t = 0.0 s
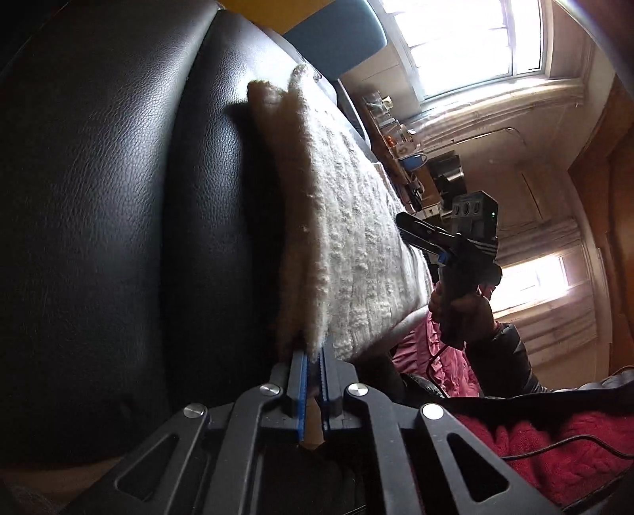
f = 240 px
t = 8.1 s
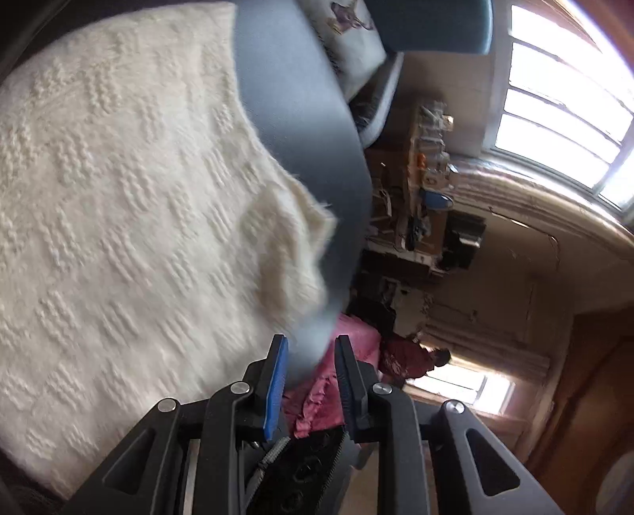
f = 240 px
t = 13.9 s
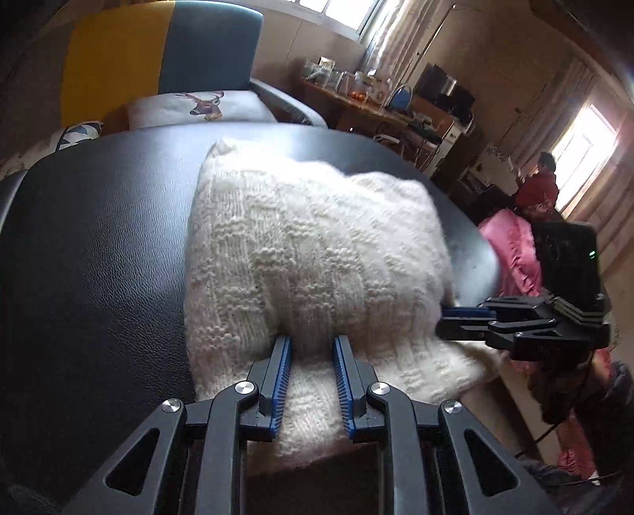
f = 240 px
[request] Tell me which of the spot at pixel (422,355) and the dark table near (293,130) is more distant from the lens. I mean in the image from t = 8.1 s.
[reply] The spot at pixel (422,355) is further away.
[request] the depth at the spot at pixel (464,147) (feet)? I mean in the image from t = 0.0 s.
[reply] Roughly 6 ft from the viewpoint.
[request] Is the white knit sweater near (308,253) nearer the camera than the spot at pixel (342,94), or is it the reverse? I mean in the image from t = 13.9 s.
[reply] The closer one is the white knit sweater near (308,253).
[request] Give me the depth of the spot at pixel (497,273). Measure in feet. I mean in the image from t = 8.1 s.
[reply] Roughly 7 ft.
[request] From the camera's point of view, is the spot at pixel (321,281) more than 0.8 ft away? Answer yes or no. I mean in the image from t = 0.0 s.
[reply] no
